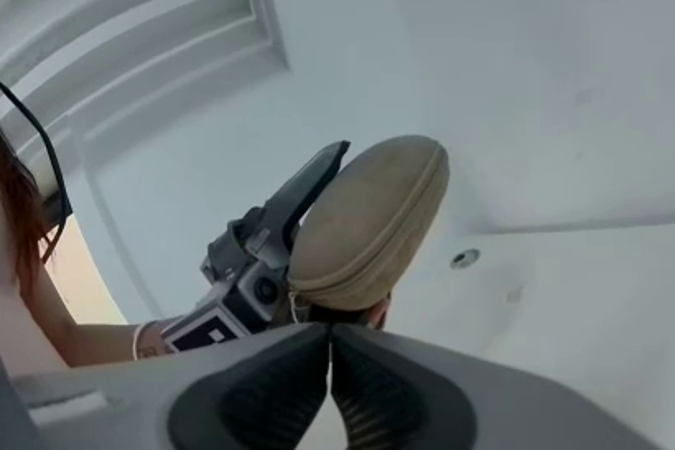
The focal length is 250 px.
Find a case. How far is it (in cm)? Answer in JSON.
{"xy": [372, 213], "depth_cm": 13.1}
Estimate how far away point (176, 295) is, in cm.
81.7
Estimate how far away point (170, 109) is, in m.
0.89
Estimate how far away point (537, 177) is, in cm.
36.9
